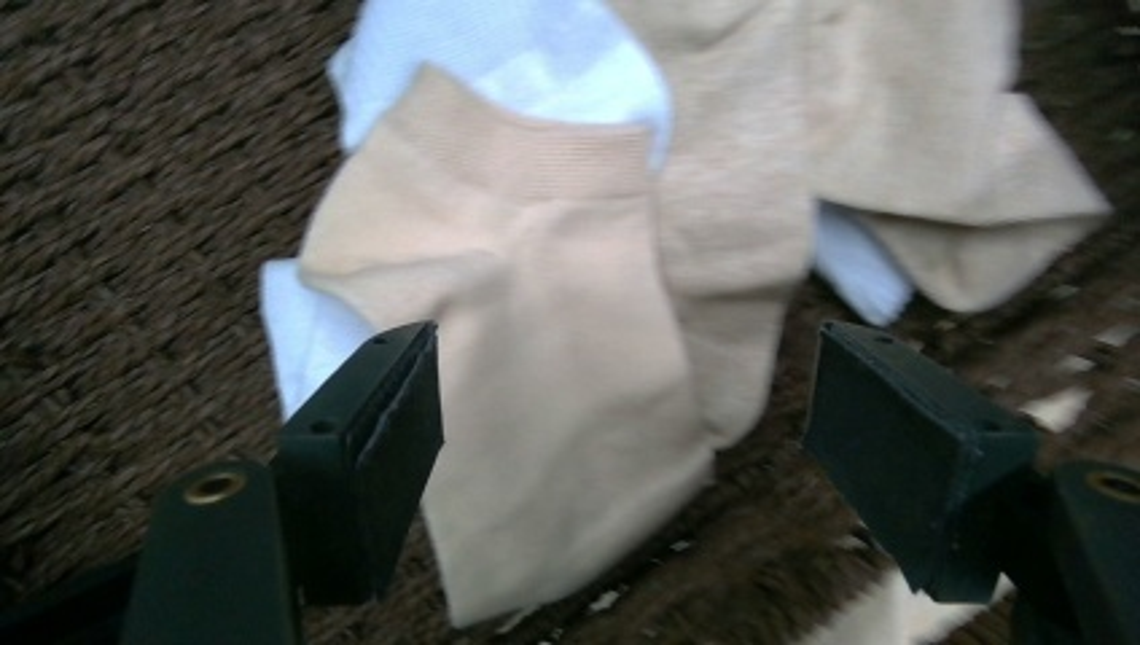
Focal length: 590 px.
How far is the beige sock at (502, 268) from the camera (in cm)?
15.8
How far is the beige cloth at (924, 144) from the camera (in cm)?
16.3
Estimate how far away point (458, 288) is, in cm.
14.1
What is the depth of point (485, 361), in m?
0.14
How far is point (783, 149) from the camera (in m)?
0.16
